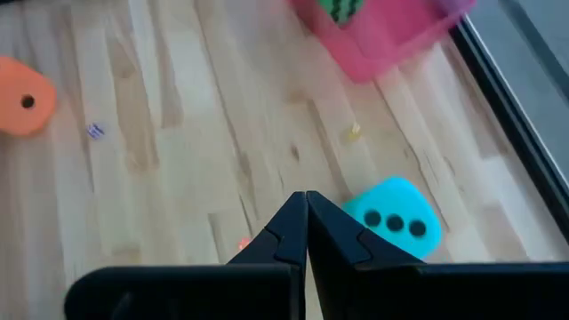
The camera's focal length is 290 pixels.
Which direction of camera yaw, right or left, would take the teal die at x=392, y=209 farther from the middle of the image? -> left
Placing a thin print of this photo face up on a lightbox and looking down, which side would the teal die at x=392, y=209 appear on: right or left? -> right
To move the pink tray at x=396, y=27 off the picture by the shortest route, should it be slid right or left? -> right
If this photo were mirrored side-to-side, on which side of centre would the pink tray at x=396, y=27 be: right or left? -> left
